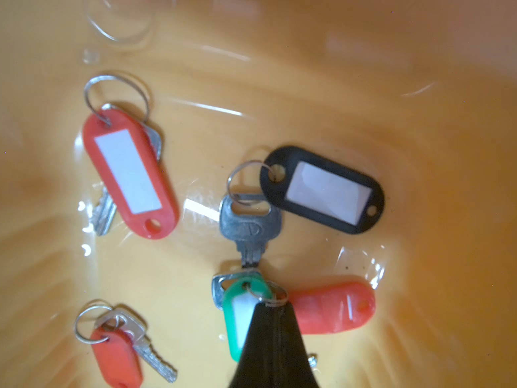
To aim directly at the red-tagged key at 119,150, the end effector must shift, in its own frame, up.
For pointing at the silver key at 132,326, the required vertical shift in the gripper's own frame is down.
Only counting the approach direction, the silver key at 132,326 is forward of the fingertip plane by 1.0cm.
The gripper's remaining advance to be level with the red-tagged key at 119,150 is 1.5cm.
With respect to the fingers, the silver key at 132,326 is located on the left.
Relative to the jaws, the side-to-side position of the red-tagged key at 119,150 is 5.8cm to the left.
